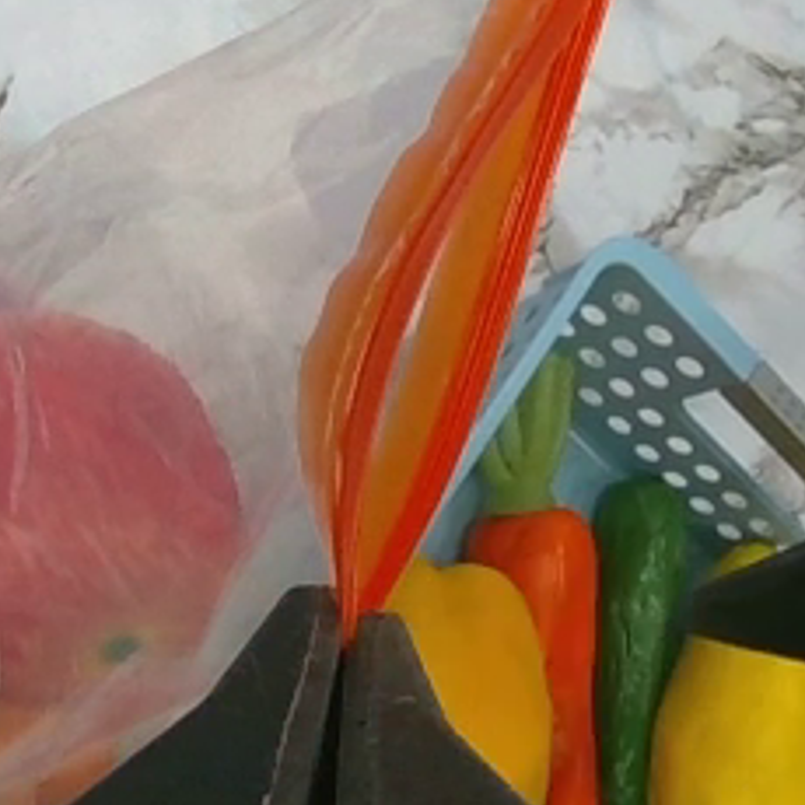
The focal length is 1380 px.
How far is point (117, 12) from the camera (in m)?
0.414
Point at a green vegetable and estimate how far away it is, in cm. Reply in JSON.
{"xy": [638, 516], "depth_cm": 46.0}
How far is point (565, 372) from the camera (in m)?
0.438
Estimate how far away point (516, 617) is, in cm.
39.0
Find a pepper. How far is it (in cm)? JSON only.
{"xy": [467, 614], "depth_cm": 37.9}
